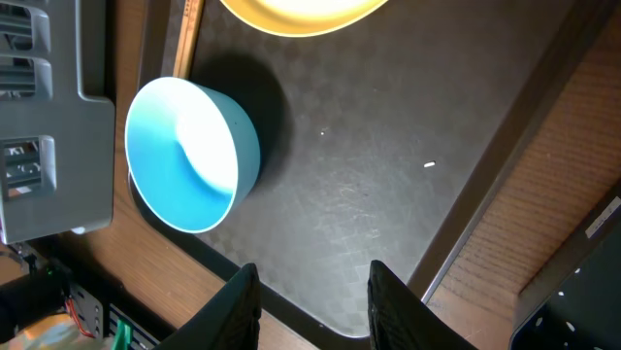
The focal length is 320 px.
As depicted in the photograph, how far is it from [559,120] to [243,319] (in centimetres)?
19.0

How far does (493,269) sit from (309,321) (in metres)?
0.16

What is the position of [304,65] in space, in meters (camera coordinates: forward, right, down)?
(0.227, -0.002, -0.078)

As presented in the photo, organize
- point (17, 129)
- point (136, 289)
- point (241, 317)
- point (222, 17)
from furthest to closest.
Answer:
point (136, 289) > point (17, 129) > point (222, 17) > point (241, 317)

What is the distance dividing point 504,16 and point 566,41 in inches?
1.29

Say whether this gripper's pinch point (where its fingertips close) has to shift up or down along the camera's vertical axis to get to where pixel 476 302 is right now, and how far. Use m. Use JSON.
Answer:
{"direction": "down", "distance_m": 0.053}

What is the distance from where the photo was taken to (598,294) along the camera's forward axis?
178mm

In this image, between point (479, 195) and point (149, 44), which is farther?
point (149, 44)

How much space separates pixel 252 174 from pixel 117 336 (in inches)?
12.58

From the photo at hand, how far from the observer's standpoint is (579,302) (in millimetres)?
183

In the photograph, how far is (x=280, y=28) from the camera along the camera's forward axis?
0.701 ft

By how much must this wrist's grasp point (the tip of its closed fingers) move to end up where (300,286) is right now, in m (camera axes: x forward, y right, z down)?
(0.181, -0.006, 0.064)

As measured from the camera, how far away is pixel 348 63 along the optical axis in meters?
0.21

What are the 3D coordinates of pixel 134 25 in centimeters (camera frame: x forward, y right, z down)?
(29.7, -16.5, -14.0)

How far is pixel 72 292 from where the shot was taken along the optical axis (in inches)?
16.53

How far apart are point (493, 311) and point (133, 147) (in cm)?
29.8

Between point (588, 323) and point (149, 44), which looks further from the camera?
point (149, 44)

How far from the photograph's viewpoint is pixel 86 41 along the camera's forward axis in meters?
0.29

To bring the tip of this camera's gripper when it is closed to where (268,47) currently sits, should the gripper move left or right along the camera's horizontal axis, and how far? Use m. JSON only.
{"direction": "left", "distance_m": 0.029}

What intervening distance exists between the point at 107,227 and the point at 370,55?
0.38 meters

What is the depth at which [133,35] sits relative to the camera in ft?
0.99

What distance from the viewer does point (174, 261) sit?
35.0 cm

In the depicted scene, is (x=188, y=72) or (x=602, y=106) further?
(x=188, y=72)

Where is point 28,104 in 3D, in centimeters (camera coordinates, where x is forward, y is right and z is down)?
(27.2, -24.3, -6.0)

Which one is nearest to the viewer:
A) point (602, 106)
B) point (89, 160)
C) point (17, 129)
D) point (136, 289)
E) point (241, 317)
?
point (241, 317)

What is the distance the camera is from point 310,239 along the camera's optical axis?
0.851ft

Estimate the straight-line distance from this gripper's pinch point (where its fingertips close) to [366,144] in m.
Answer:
0.14
